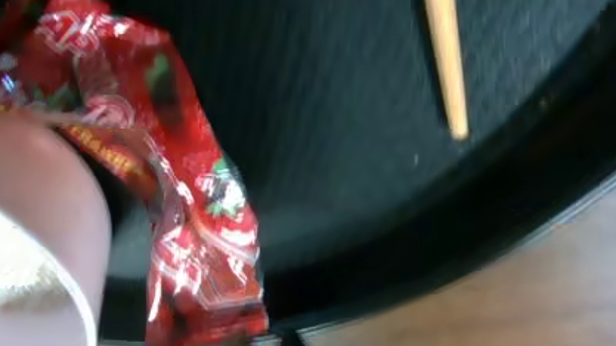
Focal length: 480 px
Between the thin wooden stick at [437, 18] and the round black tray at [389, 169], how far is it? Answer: Around 4.8 centimeters.
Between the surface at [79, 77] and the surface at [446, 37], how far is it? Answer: Around 8.7 centimeters.
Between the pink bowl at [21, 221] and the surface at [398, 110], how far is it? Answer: Around 10.1 centimeters.
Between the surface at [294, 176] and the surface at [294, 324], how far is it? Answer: Around 5.7 centimeters.
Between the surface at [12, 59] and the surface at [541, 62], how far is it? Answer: Around 12.8 centimeters.
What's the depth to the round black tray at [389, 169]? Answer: 15.0 centimeters, roughly.
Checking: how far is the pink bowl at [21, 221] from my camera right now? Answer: Approximately 10.6 centimeters.
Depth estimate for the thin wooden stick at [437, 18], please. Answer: The camera is 11.8 centimeters from the thin wooden stick at [437, 18].
